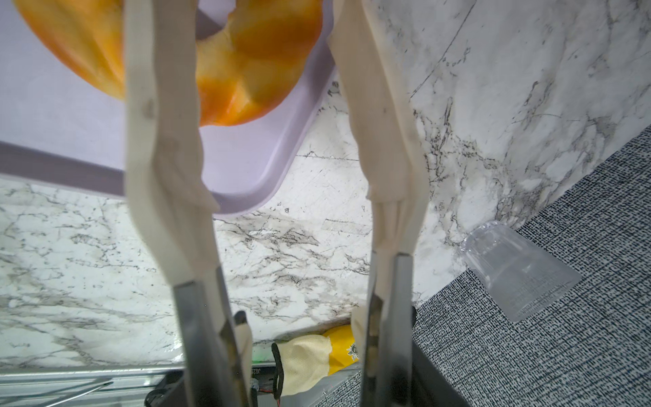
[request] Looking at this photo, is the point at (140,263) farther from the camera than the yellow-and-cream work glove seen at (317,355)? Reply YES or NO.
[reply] NO.
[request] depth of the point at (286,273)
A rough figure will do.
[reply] Approx. 9 in.
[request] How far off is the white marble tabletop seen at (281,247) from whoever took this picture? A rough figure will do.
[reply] Approx. 8 in.
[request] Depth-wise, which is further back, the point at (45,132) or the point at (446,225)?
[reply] The point at (446,225).
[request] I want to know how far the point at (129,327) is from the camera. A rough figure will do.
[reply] Approx. 8 in.
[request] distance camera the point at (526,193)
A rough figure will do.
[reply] Approx. 11 in.
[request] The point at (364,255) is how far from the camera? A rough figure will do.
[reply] Approx. 10 in.
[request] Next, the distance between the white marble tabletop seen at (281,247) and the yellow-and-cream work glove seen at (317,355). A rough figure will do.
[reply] Approx. 8 in.
